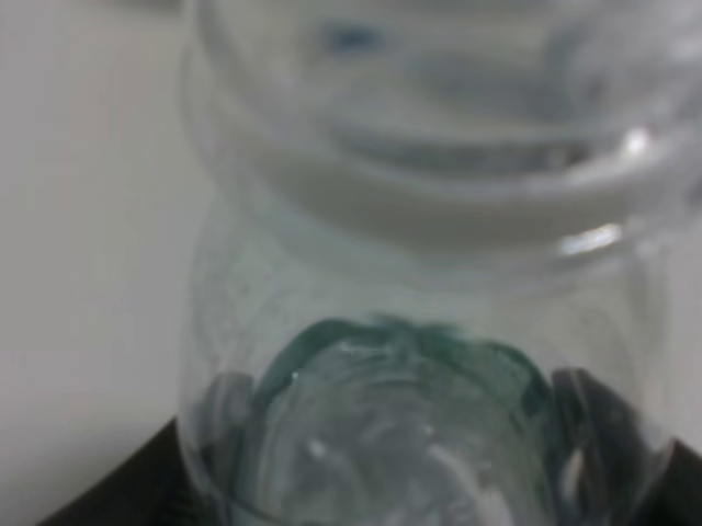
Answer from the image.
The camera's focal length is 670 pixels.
(1) From the camera, how far is the spot at pixel (41, 351)? [centimetres]
Solution: 15.6 cm, roughly.
(2) From the camera, how far is the spot at pixel (127, 446)? [centimetres]
Solution: 14.5 cm, roughly.
(3) From the camera, how far is the spot at pixel (143, 284)? [centimetres]
Solution: 17.2 cm, roughly.
(4) From the camera, how far is the spot at pixel (80, 480)? [centimetres]
Solution: 13.9 cm, roughly.
(5) From the camera, how far is the spot at pixel (30, 143)? [centimetres]
Solution: 19.7 cm, roughly.
